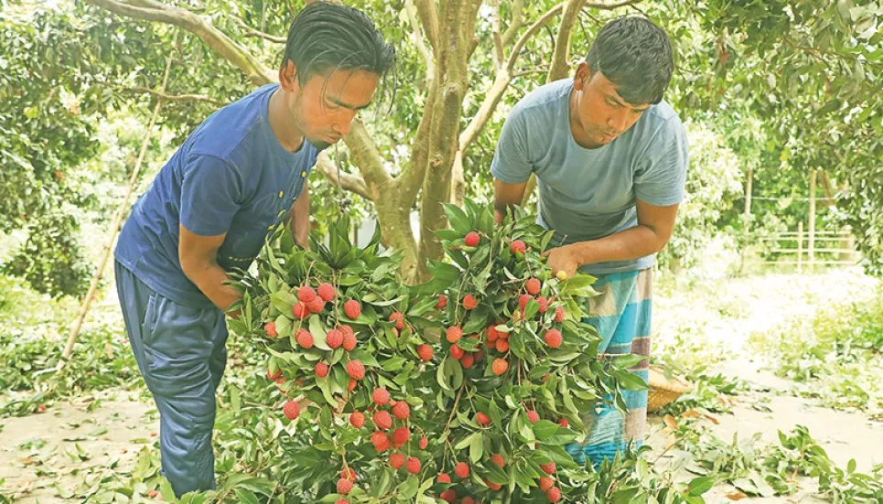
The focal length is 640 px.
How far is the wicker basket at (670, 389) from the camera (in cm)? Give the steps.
Opposite edges: (653, 365), (653, 412)
Actual size ≈ 22.8 cm
Apparent size = 412 - 365 = 47 px
Depth = focal length × actual size / apparent size = 640 × 22.8 / 47 = 310.5 cm
